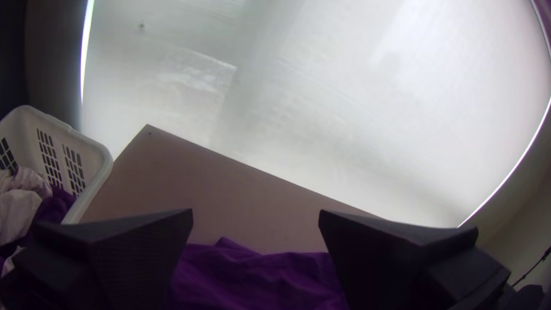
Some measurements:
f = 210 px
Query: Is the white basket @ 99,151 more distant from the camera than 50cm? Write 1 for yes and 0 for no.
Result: 0
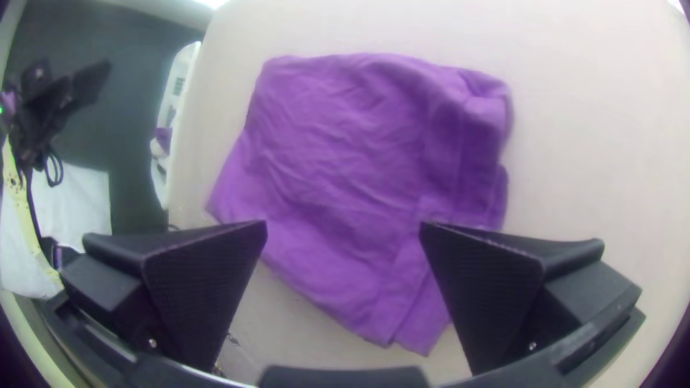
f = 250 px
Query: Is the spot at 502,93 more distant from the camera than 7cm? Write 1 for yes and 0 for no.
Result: 1
